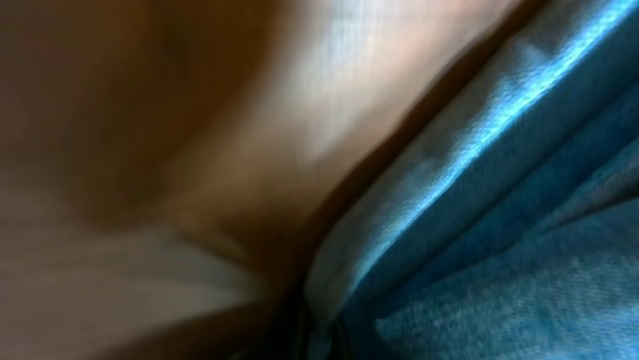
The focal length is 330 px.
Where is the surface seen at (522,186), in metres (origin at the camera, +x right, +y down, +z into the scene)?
(0.063, 0.002, 0.100)

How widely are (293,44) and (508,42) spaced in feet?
0.17

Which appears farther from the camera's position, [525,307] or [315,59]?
[525,307]

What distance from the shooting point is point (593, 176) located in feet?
0.33

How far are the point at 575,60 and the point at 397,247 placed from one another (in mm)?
67

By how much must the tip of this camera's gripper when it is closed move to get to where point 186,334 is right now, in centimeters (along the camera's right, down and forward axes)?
(-4.1, 1.4, 0.5)

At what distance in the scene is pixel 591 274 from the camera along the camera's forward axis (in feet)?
0.35

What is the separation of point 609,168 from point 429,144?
0.209 ft

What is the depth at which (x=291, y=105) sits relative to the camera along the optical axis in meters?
0.07

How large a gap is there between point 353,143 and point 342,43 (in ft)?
0.07

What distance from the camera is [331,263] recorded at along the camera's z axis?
9.0cm

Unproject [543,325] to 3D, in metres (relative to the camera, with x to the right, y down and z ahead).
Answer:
(0.077, 0.050, 0.111)

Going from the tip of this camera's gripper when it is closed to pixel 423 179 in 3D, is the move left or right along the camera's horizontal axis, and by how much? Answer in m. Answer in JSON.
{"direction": "right", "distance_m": 0.028}

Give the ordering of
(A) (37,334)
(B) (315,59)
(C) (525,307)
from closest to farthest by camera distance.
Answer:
(B) (315,59) → (A) (37,334) → (C) (525,307)

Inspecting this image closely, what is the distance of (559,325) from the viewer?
0.365ft

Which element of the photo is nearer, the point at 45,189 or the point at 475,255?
the point at 45,189

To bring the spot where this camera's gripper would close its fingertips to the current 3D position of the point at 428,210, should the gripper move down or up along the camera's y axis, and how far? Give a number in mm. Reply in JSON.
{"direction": "up", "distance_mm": 25}

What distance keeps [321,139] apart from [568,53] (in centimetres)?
6.4

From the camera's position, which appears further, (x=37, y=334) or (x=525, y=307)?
(x=525, y=307)

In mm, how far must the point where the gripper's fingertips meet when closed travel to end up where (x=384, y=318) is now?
25

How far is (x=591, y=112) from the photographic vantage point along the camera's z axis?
91 mm

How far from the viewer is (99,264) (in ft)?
0.26

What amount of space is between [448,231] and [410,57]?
56 millimetres

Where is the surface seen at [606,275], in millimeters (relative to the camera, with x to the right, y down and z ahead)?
(97, 32, 108)

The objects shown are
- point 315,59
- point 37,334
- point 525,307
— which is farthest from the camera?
point 525,307

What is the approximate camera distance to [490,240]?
0.10 metres

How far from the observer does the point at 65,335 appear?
90mm
